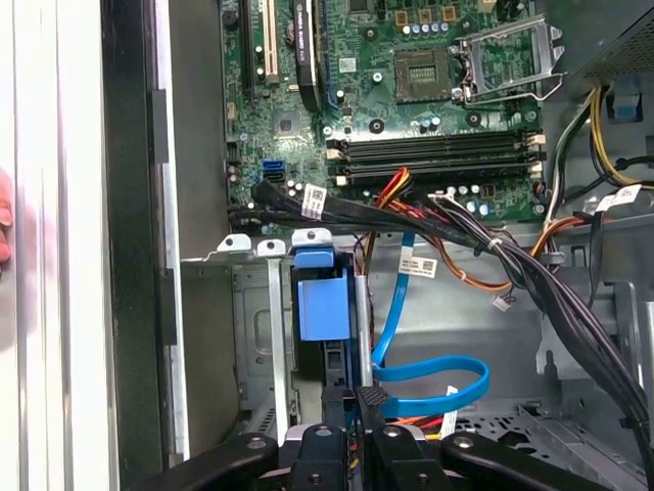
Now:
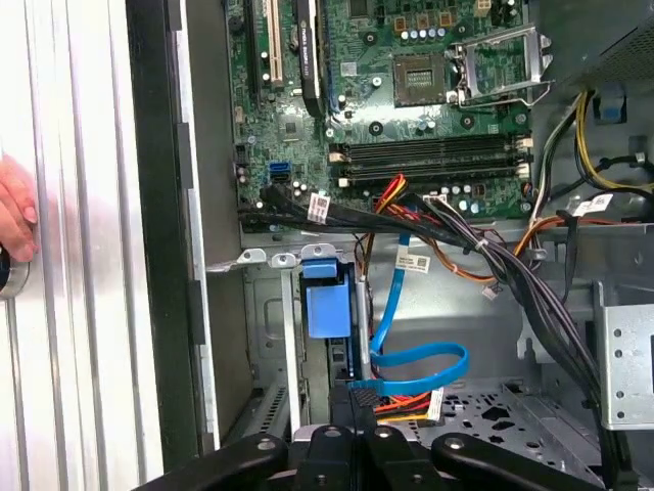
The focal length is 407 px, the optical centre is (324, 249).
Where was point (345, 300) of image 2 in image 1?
[343, 295]
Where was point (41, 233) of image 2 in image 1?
[16, 236]
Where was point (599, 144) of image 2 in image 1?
[614, 144]
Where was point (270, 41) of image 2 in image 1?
[265, 35]
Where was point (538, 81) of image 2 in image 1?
[548, 74]
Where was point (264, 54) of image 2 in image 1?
[258, 48]
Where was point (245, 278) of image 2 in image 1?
[234, 287]
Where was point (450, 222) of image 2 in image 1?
[458, 220]
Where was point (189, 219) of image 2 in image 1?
[163, 198]
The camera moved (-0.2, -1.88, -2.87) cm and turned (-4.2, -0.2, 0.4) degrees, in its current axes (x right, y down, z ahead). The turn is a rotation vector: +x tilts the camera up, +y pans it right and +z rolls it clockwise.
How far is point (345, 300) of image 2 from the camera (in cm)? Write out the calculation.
Match in image 1: (343, 295)
Lens distortion: small
With the camera's turn undone = (343, 295) rotated by (4.2, 0.2, -0.4) degrees = (345, 265)
Parallax in y = 265 - 300 = -35 px
Pixels from centre = 265 - 249 = 16 px
Depth = (focal length · move down - pixels from centre · move ahead) / parallax = (407 · (-1.88) - 16 · (-2.87)) / (-35) = (-765.16 - (-45.92)) / (-35) = -719.24 / (-35) = 20.5 cm
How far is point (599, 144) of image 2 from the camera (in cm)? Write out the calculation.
Match in image 1: (614, 144)
Lens distortion: small
With the camera's turn undone = (614, 144) rotated by (4.2, 0.2, -0.4) degrees = (622, 109)
Parallax in y = 109 - 144 = -35 px
Pixels from centre = 109 - 249 = -140 px
Depth = (focal length · move down - pixels from centre · move ahead) / parallax = (407 · (-1.88) - (-140) · (-2.87)) / (-35) = (-765.16 - 401.8) / (-35) = -1166.96 / (-35) = 33.3 cm
